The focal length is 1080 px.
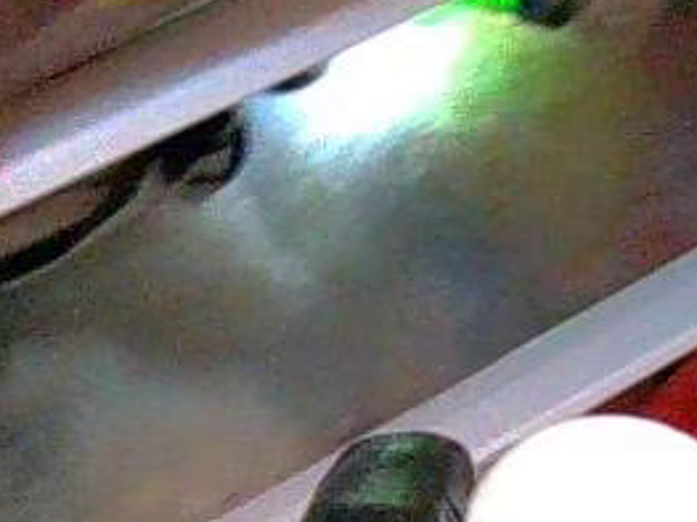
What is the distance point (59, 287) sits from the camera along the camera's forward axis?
489mm

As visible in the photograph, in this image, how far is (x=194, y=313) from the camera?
440 mm

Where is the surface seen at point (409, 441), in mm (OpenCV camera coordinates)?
(6, 16, 97)

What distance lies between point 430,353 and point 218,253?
0.130 meters

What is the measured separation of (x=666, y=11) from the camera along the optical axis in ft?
1.576

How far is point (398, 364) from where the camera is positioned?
0.374 m

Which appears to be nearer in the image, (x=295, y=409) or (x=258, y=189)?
(x=295, y=409)

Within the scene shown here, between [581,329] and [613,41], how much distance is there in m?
0.181

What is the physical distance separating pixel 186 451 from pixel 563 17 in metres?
0.245

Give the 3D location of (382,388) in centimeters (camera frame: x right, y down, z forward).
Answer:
(1.2, 4.3, 36.7)

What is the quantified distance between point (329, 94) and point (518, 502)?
1.484ft

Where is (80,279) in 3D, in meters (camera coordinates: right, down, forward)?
(-0.113, 0.010, 0.489)

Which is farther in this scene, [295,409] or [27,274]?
[27,274]

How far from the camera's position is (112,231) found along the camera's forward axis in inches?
19.95

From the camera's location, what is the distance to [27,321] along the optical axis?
47.9 centimetres

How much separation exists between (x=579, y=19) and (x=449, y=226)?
122 millimetres

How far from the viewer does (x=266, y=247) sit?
457 mm

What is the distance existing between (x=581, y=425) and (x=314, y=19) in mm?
144

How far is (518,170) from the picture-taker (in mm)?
433

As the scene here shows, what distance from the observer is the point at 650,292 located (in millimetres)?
348
